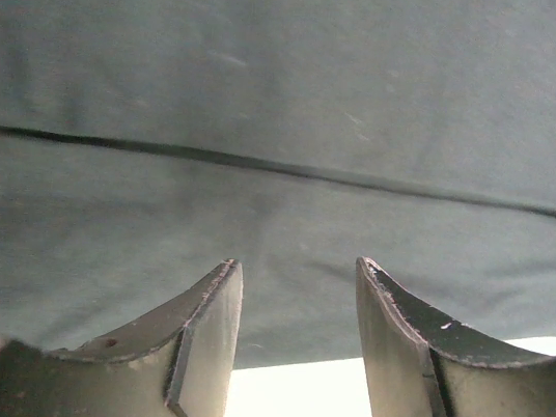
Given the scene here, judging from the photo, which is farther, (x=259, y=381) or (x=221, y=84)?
(x=259, y=381)

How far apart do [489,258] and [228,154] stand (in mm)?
203

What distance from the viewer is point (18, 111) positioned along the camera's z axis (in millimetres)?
134

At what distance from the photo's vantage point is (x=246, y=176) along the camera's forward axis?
0.18 meters

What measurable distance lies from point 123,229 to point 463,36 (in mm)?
177

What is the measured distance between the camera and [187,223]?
6.80 inches

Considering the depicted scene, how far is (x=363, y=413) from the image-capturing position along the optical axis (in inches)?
11.21

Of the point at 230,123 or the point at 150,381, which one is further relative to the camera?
the point at 230,123

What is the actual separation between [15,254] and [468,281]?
10.25 inches

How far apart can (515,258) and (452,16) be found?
0.605 ft

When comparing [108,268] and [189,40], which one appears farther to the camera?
[108,268]

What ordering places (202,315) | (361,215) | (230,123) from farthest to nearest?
(361,215) > (230,123) > (202,315)

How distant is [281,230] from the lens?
0.634ft

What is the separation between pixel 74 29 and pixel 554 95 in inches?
9.86

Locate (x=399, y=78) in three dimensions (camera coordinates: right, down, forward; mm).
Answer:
(57, -60, 186)

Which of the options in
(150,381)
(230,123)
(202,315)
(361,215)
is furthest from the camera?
(361,215)

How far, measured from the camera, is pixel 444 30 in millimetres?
185

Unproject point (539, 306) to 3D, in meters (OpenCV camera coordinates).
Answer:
(0.221, 0.083, 0.328)

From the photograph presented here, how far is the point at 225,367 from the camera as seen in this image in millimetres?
117

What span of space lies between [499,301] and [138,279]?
0.865 feet

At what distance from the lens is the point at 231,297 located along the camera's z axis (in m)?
0.13

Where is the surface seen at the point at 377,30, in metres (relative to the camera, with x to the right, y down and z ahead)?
(0.043, -0.076, 0.173)

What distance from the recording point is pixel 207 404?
98mm
